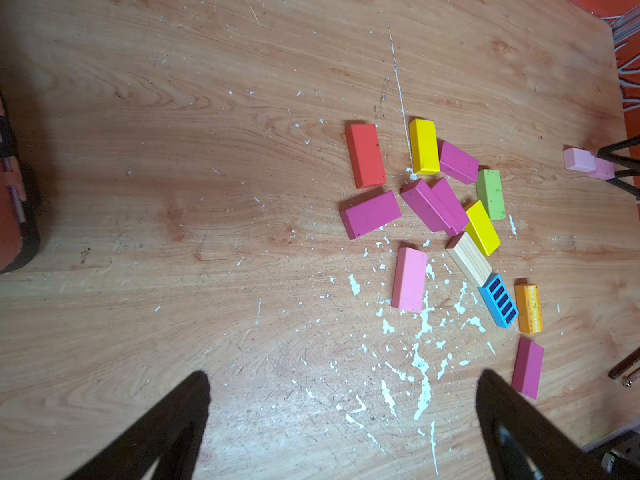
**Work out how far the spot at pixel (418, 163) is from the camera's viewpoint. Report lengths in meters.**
0.293 meters.

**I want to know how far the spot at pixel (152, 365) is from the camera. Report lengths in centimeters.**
21.0 centimeters.

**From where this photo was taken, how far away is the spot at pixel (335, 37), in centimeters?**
28.4 centimeters.

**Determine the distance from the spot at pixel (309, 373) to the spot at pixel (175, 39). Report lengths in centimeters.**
29.3 centimeters.

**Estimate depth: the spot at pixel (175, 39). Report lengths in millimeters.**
234 millimeters.

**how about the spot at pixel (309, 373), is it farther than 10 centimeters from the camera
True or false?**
True.

